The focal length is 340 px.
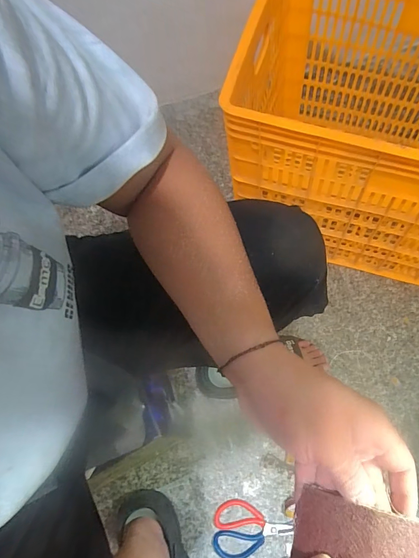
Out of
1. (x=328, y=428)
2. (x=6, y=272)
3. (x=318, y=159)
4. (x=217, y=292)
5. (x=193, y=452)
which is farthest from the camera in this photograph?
(x=193, y=452)

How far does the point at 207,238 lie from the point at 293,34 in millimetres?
853

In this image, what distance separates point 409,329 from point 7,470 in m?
0.824

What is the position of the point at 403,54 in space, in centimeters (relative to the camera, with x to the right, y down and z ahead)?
(47.6, -53.2, 80.2)

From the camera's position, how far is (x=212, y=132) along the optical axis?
1100 mm

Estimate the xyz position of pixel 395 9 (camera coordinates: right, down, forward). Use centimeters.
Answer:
(40.7, -57.0, 72.6)

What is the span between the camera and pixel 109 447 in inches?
20.52

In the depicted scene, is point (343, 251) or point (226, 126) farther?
point (343, 251)

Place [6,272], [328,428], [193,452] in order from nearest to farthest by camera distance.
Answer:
[328,428] → [6,272] → [193,452]

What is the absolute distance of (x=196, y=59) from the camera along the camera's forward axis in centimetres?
109.9

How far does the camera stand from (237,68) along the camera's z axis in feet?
1.993

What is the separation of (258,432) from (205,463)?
0.430ft

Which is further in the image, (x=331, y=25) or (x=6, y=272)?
(x=331, y=25)

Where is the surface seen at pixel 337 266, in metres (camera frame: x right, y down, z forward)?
(0.352, -0.027, 0.872)

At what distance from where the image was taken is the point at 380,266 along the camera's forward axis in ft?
2.738

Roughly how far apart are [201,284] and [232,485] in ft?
2.069

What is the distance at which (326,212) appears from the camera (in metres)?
0.706

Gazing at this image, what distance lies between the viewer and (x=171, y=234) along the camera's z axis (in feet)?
0.963

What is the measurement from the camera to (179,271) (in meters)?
0.287

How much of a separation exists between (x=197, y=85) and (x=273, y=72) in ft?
1.328

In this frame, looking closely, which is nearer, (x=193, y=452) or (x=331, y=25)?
(x=193, y=452)

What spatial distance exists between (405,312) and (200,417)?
1.867 feet

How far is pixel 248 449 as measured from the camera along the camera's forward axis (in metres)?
0.725
